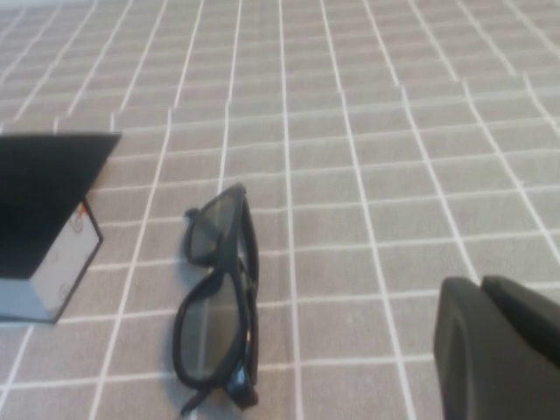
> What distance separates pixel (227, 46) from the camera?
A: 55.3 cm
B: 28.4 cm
A
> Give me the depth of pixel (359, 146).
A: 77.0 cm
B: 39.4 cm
B
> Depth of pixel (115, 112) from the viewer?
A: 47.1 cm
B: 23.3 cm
A
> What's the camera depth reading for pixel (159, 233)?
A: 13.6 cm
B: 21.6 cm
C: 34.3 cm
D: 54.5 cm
C
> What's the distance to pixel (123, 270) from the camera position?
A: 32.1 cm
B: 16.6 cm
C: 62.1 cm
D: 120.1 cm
A
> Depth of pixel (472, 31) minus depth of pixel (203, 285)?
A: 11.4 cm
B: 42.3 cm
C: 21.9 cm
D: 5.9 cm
C
